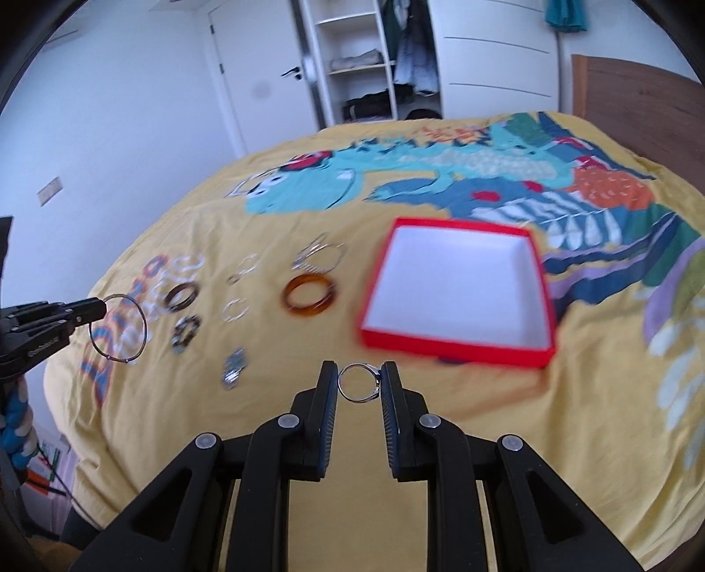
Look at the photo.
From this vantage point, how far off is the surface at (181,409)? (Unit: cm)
26.0 centimetres.
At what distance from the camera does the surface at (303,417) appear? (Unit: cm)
7.9 centimetres.
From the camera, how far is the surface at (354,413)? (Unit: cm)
24.2 centimetres.
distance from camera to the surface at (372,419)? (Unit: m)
0.235 metres.
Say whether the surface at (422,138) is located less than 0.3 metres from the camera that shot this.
No.
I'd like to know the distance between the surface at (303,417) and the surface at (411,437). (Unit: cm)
3.4 centimetres.
